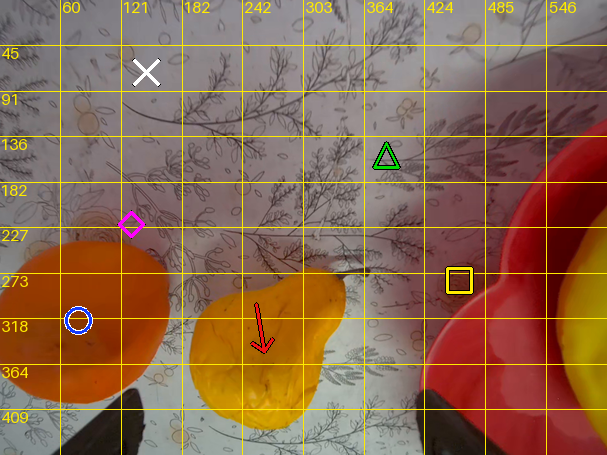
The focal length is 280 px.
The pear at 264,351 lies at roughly 12.2 centimetres from the camera.
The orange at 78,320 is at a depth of 11.3 centimetres.
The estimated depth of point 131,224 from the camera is 16.7 centimetres.
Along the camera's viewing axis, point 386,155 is 16.0 centimetres out.
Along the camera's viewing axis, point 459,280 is 17.1 centimetres out.
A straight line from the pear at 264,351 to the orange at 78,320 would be 8.1 centimetres long.
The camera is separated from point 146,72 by 15.2 centimetres.
